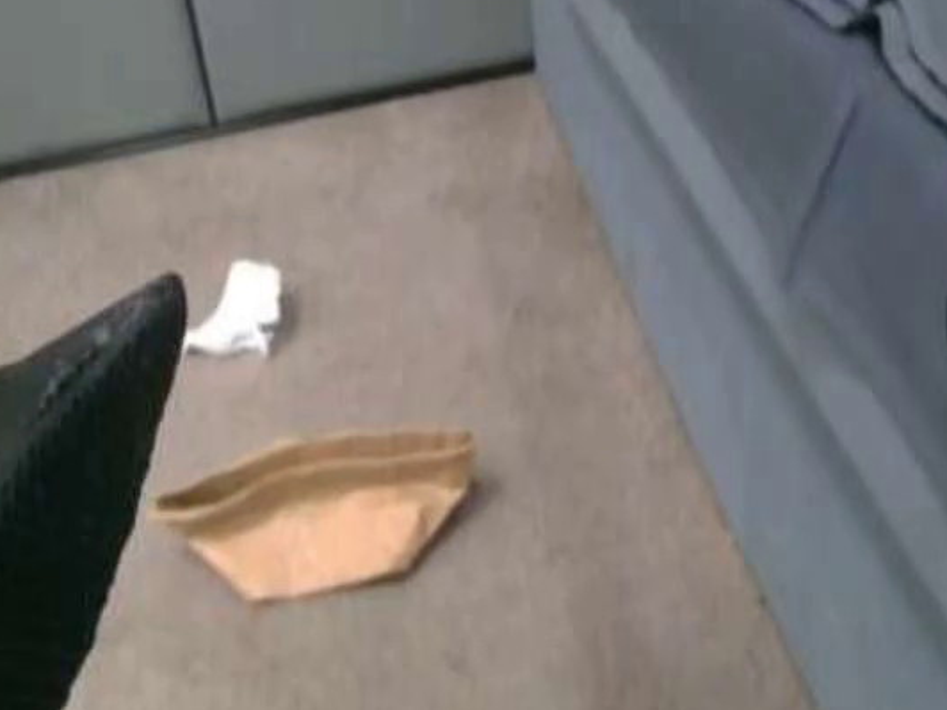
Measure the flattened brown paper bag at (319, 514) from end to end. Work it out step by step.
Real size ≈ 20.5 cm
Endpoints: (183, 539), (474, 486)
Apparent size = √((474 - 183)² + (539 - 486)²) = 296 px
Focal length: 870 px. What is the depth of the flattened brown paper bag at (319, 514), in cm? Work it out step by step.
Depth = focal length × real size / apparent size = 870 × 20.5 / 296 = 60.3 cm
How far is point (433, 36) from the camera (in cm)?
113.3
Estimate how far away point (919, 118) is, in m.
0.320
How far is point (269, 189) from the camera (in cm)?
100.3
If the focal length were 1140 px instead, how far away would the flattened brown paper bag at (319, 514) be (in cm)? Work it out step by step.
Depth = focal length × real size / apparent size = 1140 × 20.5 / 296 = 79.0 cm
